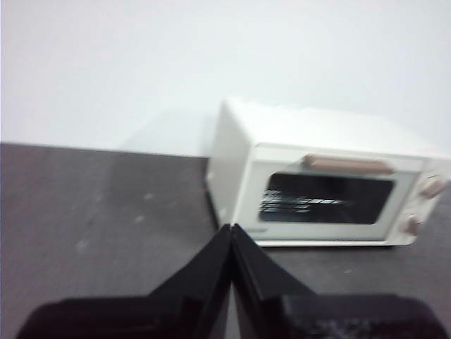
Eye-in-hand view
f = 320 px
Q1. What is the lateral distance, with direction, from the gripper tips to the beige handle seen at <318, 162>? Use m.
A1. That's 0.117 meters right.

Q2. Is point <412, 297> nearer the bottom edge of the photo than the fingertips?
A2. Yes.

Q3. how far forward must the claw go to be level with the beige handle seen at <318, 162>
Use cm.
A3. 30.0 centimeters along the approach axis.

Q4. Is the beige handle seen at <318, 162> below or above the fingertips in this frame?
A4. In the frame, the beige handle seen at <318, 162> is above the fingertips.

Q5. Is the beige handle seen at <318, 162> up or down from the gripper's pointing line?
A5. Shift down.

